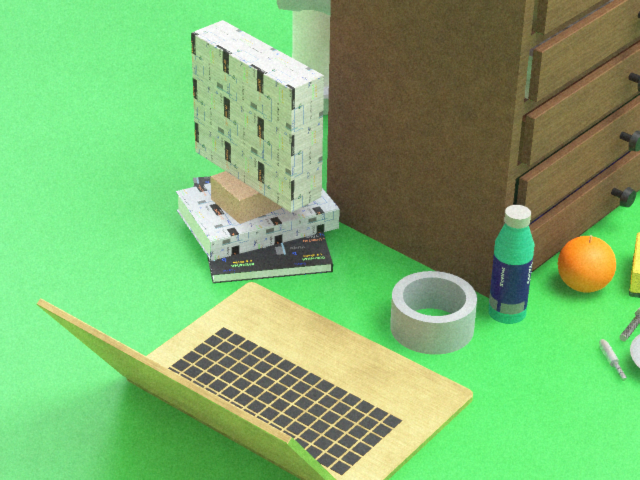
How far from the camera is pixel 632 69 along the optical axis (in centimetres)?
191.2

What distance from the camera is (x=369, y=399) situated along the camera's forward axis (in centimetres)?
173.2

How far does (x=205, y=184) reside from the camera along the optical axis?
2.028 m

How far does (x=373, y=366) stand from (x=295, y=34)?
641 mm

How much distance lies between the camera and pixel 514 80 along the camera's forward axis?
172.5 cm

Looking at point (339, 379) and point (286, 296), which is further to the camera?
point (286, 296)

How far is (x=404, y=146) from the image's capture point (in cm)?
189.2

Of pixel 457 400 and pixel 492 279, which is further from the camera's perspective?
pixel 492 279

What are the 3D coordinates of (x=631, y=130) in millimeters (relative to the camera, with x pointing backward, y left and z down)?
(-1983, -403, -142)

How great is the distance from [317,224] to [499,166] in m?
0.291

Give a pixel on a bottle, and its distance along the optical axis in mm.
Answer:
(512, 267), 1818 mm

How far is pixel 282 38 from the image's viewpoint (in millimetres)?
2458

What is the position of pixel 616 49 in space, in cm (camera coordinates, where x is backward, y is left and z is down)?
(-185.5, -35.9, -23.1)

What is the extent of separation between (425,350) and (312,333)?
0.136 metres

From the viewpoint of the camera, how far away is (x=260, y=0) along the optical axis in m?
2.567

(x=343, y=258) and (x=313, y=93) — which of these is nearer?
(x=313, y=93)

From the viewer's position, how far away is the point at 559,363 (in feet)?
5.931

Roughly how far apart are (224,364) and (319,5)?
0.629m

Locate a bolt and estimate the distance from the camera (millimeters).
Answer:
(631,326), 1848 millimeters
